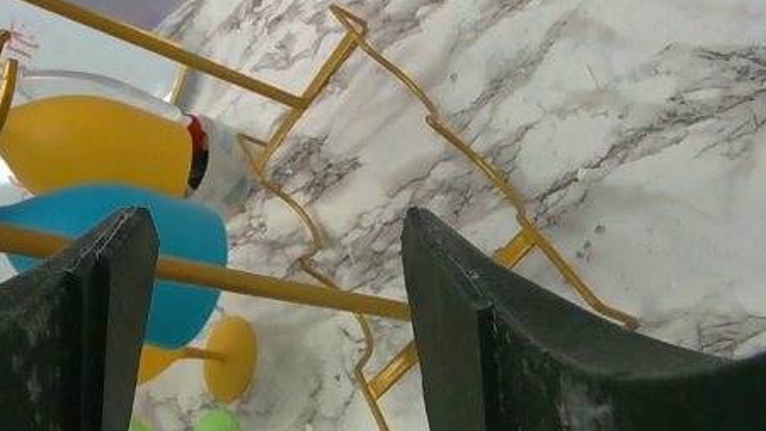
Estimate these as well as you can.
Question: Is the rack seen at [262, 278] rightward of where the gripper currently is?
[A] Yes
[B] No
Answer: B

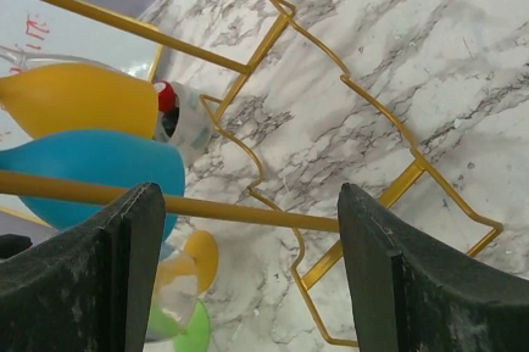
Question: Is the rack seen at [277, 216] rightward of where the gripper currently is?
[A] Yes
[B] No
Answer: A

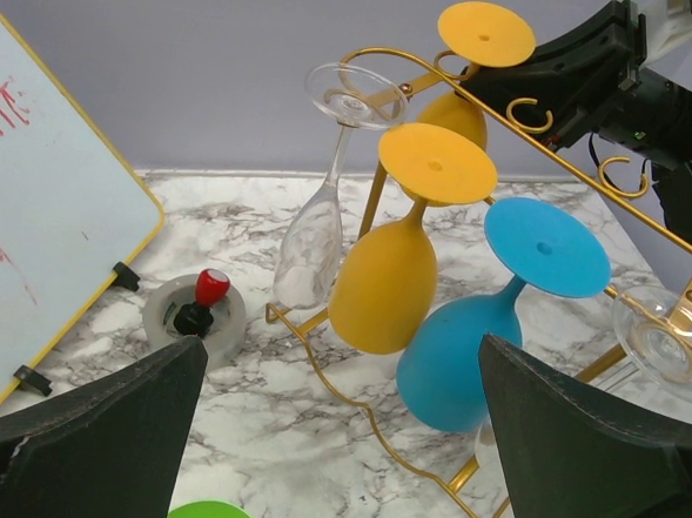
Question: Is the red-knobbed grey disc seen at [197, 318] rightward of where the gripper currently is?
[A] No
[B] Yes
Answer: A

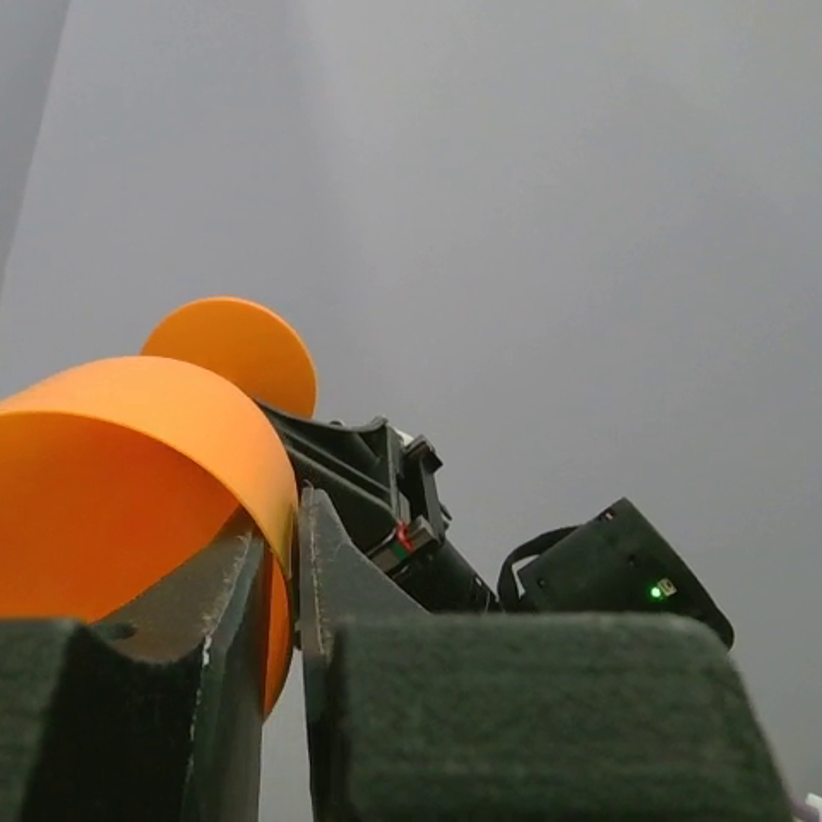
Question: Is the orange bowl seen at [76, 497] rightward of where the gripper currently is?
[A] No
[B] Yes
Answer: A

